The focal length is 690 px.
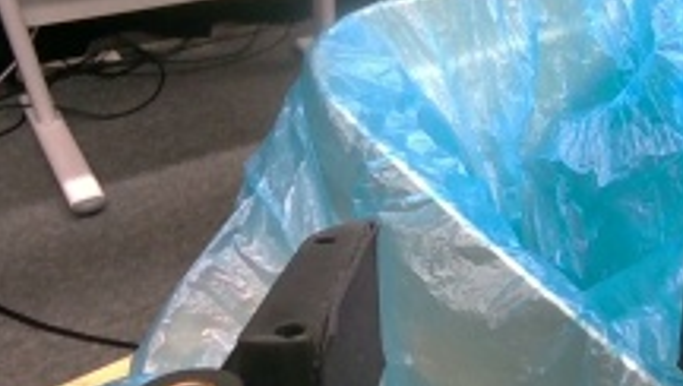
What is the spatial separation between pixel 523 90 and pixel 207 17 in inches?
82.44

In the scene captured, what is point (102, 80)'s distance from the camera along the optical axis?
6.529ft

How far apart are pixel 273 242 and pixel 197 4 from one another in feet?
6.931

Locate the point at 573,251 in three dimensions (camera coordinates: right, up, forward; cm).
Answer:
(6.9, -1.7, 19.4)

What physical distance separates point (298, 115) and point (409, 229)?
4.8 cm

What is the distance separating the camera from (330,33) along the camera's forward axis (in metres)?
0.169

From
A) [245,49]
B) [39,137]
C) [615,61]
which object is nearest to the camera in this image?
[615,61]

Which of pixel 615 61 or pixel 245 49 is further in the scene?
pixel 245 49

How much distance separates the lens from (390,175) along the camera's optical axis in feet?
0.430

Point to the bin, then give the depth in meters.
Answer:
(507, 381), 0.111 meters

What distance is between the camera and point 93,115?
1.853 m

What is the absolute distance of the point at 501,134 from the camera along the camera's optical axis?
196 mm

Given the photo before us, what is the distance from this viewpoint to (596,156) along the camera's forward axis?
0.191m

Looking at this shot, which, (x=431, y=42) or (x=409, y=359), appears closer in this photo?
(x=409, y=359)

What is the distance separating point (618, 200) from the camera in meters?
0.186

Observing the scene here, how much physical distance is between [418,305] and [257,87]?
6.210 ft

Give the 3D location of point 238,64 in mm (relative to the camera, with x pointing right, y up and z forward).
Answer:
(-279, 362, 2071)

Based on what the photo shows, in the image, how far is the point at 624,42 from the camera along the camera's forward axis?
0.681 ft
